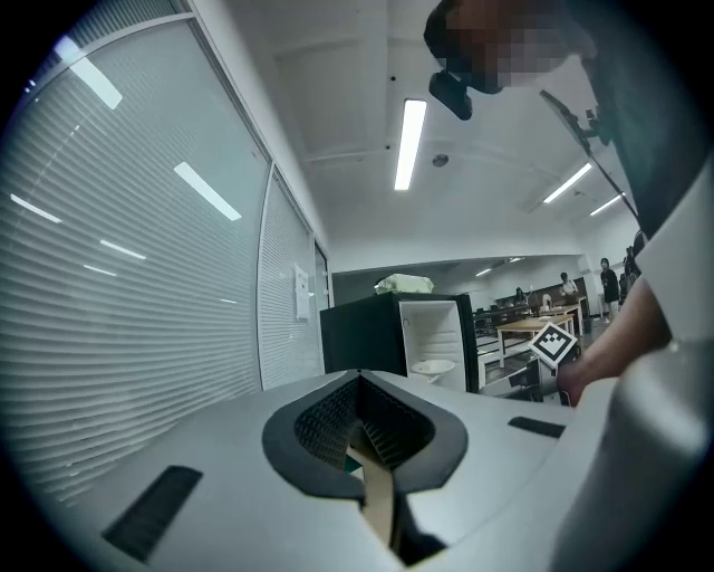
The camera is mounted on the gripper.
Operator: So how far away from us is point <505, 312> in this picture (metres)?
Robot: approx. 3.2 m
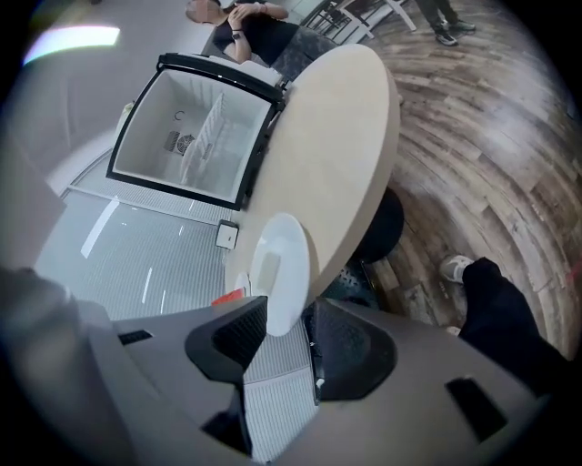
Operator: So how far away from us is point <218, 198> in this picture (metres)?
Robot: approx. 0.4 m
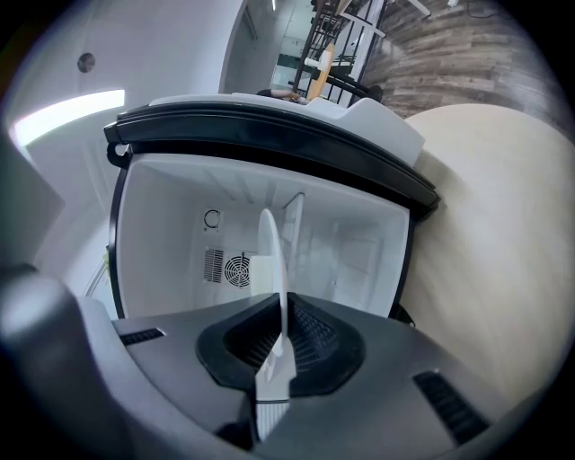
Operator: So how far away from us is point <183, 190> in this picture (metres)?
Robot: approx. 0.2 m
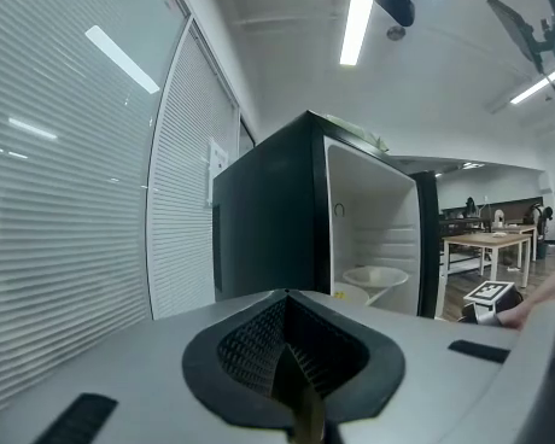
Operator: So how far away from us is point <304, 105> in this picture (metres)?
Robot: approx. 2.6 m
